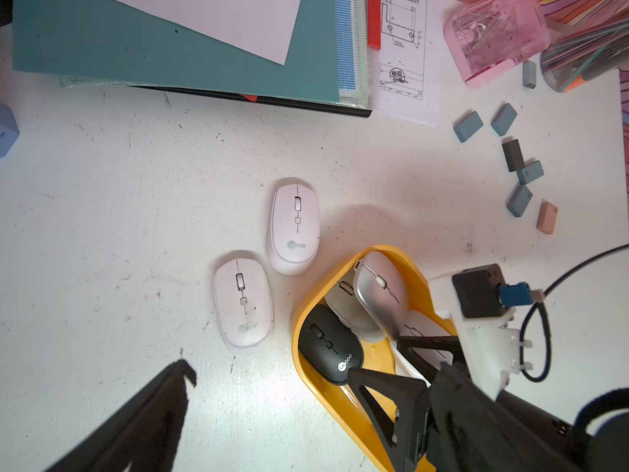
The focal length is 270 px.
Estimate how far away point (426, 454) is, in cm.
19.1
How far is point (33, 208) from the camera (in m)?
0.260
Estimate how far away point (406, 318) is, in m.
0.312
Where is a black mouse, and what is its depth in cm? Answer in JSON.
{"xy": [330, 346], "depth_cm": 30.5}
